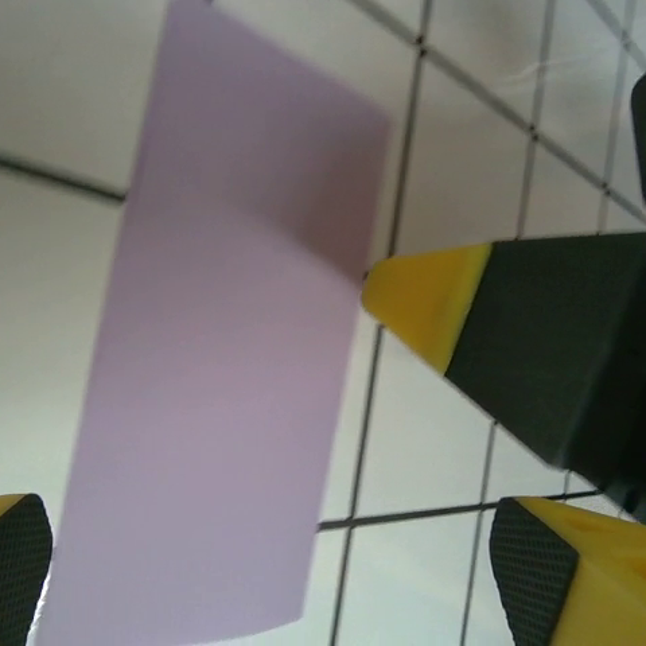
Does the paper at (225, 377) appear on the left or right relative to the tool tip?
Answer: left
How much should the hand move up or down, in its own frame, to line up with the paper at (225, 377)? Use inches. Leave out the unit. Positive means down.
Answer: 0.8
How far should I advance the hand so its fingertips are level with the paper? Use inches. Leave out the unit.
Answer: 3.1
